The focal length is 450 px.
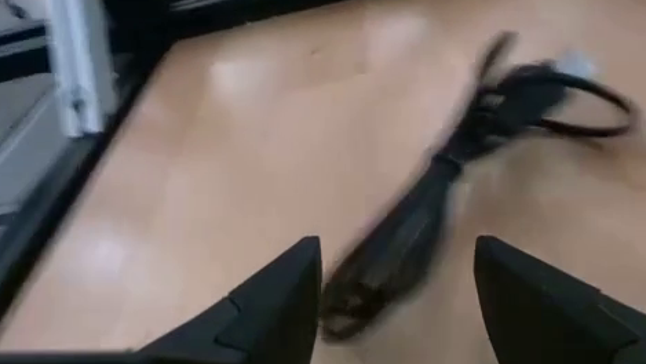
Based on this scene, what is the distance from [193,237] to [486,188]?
10.7 cm

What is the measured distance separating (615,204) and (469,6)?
16.2 centimetres

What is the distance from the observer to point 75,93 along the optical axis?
0.261 m

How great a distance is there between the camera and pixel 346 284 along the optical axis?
0.118 metres

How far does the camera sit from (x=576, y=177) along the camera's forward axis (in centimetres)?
14.0

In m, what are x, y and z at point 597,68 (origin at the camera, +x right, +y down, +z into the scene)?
(0.115, -0.048, 0.177)

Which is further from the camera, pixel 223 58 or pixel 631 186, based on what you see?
pixel 223 58

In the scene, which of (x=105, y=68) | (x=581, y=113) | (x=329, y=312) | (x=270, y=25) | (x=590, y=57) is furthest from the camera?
(x=270, y=25)

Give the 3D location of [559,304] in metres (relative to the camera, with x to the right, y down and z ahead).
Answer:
(0.037, 0.019, 0.067)

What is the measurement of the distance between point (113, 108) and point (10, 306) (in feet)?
0.423

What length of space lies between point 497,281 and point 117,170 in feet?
0.620

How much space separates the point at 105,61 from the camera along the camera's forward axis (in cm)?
27.1

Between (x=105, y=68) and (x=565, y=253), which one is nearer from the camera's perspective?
(x=565, y=253)

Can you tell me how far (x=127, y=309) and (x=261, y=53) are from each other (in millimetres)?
173

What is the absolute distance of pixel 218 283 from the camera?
151 millimetres

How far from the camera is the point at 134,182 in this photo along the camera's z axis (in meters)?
0.209

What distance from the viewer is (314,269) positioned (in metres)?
0.084

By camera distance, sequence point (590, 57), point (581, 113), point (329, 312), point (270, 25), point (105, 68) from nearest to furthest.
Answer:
point (329, 312), point (581, 113), point (590, 57), point (105, 68), point (270, 25)

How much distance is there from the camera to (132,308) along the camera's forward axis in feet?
0.506

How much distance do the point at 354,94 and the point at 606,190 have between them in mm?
118

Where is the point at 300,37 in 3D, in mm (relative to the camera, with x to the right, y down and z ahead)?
(-13, -88, 277)

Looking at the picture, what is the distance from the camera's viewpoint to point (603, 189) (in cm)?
13.3

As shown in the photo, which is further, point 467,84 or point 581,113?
point 467,84
